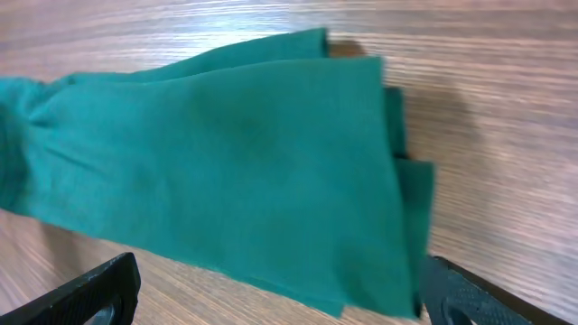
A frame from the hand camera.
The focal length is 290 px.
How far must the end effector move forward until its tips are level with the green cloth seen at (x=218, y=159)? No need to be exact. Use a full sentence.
Only counting the approach direction, the green cloth seen at (x=218, y=159) is forward of the fingertip plane by 10 cm.
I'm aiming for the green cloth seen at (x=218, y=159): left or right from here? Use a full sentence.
Relative to the end effector, the green cloth seen at (x=218, y=159) falls on the left.
